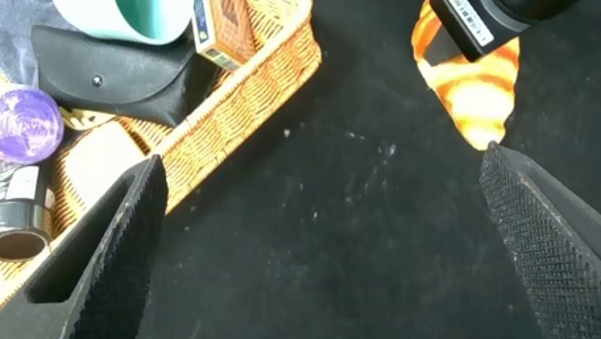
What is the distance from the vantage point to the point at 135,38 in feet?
1.09

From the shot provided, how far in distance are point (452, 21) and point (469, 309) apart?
7.45 inches

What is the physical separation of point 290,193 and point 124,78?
0.558 ft

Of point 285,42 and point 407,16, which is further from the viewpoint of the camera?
point 407,16

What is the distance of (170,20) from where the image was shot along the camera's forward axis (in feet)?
1.15

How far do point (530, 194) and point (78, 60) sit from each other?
382mm

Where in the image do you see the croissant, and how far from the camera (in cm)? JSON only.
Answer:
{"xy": [472, 82], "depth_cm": 31.5}

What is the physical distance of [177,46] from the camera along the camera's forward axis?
1.156 ft

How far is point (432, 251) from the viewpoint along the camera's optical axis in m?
0.30

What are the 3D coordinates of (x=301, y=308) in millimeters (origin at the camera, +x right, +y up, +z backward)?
(0, -100, -305)

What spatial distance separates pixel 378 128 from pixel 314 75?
8.1 cm

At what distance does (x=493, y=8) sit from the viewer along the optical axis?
0.879 feet

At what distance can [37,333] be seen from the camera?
6.7cm

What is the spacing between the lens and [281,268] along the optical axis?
32.1 cm

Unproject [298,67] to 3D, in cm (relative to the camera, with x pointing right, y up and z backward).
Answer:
(-0.2, 8.8, -37.2)

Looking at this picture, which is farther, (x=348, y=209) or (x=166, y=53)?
(x=166, y=53)

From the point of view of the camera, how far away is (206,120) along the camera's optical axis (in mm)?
325
